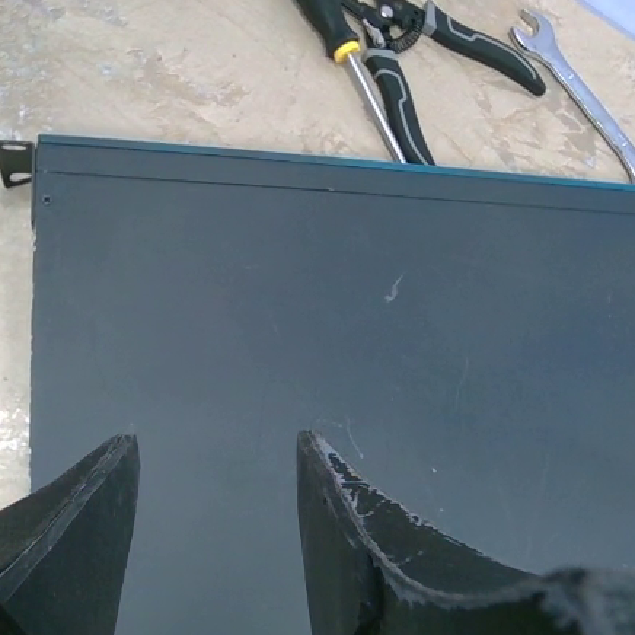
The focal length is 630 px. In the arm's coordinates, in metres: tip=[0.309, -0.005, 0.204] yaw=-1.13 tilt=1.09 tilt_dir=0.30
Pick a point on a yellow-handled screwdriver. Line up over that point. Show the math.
Yellow-handled screwdriver: pixel (329, 26)
Spot straight below the gripper: (141, 468)
Gap right in the image ≈ 0.103 m
Gap up in the image ≈ 0.274 m
Image right, in the arm's axes = (cos(yaw), sin(yaw)) = (cos(-1.13), sin(-1.13)) = (0.427, -0.904)
Image up, in the arm's axes = (-sin(yaw), cos(yaw)) = (0.904, 0.427)
Move = gap right · image right + gap up · image up = 0.103 · (0.427, -0.904) + 0.274 · (0.904, 0.427) = (0.292, 0.024) m
New position = tip + move = (0.309, -0.005) + (0.292, 0.024) = (0.601, 0.019) m
Distance to move = √(0.292² + 0.024²) = 0.293 m
Lined up to begin with (within 0.02 m)? 0.293 ≥ 0.02, so no
